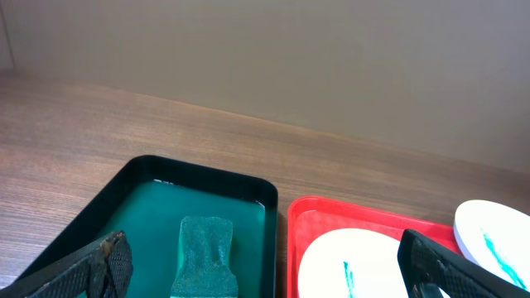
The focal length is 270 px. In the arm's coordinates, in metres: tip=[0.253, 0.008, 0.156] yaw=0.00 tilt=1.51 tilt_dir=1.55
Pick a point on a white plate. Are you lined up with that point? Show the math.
White plate: pixel (364, 265)
Going straight down, the gripper lands: below the image
Offset right in the image ≈ 0.155 m
Offset up in the image ≈ 0.136 m
Image right, in the arm's axes = (cos(yaw), sin(yaw)) = (cos(0.00), sin(0.00)) = (1.000, 0.000)
Image up, in the arm's axes = (-sin(yaw), cos(yaw)) = (0.000, 1.000)
Move = offset right × image right + offset up × image up = 0.155 × (1.000, 0.000) + 0.136 × (0.000, 1.000) = (0.155, 0.136) m
Goal = tip + move = (0.253, 0.008) + (0.155, 0.136) = (0.408, 0.144) m
Length of the move = √(0.155² + 0.136²) = 0.206 m
Lined up (within 0.02 m)? 0.206 ≥ 0.02, so no
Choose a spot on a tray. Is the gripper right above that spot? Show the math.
Tray: pixel (331, 217)
Going straight down, the gripper lands: below the image
Offset right in the image ≈ 0.132 m
Offset up in the image ≈ 0.212 m
Image right, in the arm's axes = (cos(yaw), sin(yaw)) = (cos(0.00), sin(0.00)) = (1.000, 0.000)
Image up, in the arm's axes = (-sin(yaw), cos(yaw)) = (0.000, 1.000)
Move = offset right × image right + offset up × image up = 0.132 × (1.000, 0.000) + 0.212 × (0.000, 1.000) = (0.132, 0.212) m
Goal = tip + move = (0.253, 0.008) + (0.132, 0.212) = (0.385, 0.220) m
Length of the move = √(0.132² + 0.212²) = 0.250 m
Lined up (within 0.02 m)? 0.250 ≥ 0.02, so no
